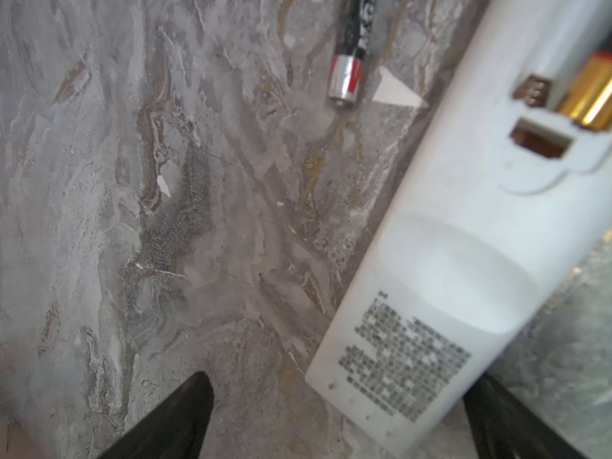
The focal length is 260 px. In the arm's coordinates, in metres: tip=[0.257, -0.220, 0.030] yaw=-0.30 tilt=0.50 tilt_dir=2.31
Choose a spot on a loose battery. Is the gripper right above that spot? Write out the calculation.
Loose battery: at (348, 59)
Where the gripper would land: (338, 378)
Error right in the image ≈ -0.001 m
Error up in the image ≈ 0.103 m
Image right, in the arm's axes = (cos(yaw), sin(yaw)) = (cos(-0.30), sin(-0.30)) = (0.955, -0.296)
Image up, in the arm's axes = (-sin(yaw), cos(yaw)) = (0.296, 0.955)
Move = error right × image right + error up × image up = -0.001 × (0.955, -0.296) + 0.103 × (0.296, 0.955) = (0.030, 0.099) m
Target = tip + move = (0.257, -0.220) + (0.030, 0.099) = (0.287, -0.121) m
Distance to move = √(0.030² + 0.099²) = 0.103 m
Lined up (within 0.02 m)? 0.103 ≥ 0.02, so no
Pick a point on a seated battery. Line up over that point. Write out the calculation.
Seated battery: at (597, 91)
Where the gripper would land: (338, 378)
Error right in the image ≈ 0.060 m
Error up in the image ≈ 0.087 m
Image right, in the arm's axes = (cos(yaw), sin(yaw)) = (cos(-0.30), sin(-0.30)) = (0.955, -0.296)
Image up, in the arm's axes = (-sin(yaw), cos(yaw)) = (0.296, 0.955)
Move = error right × image right + error up × image up = 0.060 × (0.955, -0.296) + 0.087 × (0.296, 0.955) = (0.083, 0.065) m
Target = tip + move = (0.257, -0.220) + (0.083, 0.065) = (0.340, -0.155) m
Distance to move = √(0.083² + 0.065²) = 0.105 m
Lined up already (within 0.02 m)? 0.105 ≥ 0.02, so no
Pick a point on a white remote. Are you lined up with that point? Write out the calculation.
White remote: at (446, 278)
Where the gripper would land: (338, 378)
Error right in the image ≈ 0.034 m
Error up in the image ≈ 0.044 m
Image right, in the arm's axes = (cos(yaw), sin(yaw)) = (cos(-0.30), sin(-0.30)) = (0.955, -0.296)
Image up, in the arm's axes = (-sin(yaw), cos(yaw)) = (0.296, 0.955)
Move = error right × image right + error up × image up = 0.034 × (0.955, -0.296) + 0.044 × (0.296, 0.955) = (0.045, 0.032) m
Target = tip + move = (0.257, -0.220) + (0.045, 0.032) = (0.302, -0.188) m
Distance to move = √(0.045² + 0.032²) = 0.055 m
Lined up (within 0.02 m)? 0.055 ≥ 0.02, so no
